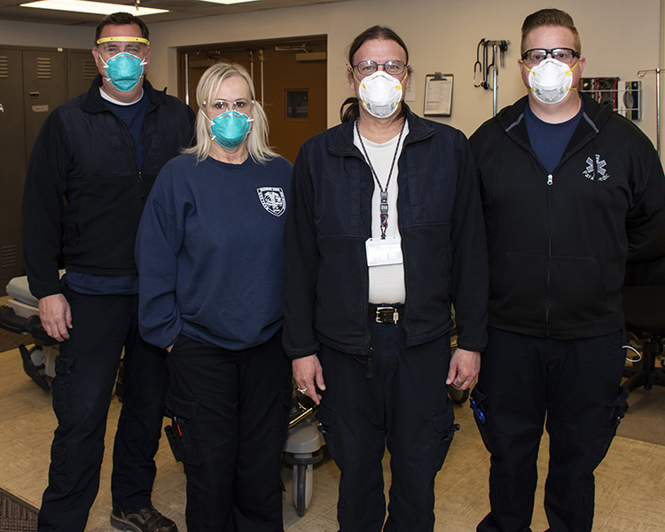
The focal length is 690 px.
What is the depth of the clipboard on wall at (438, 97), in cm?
543.4
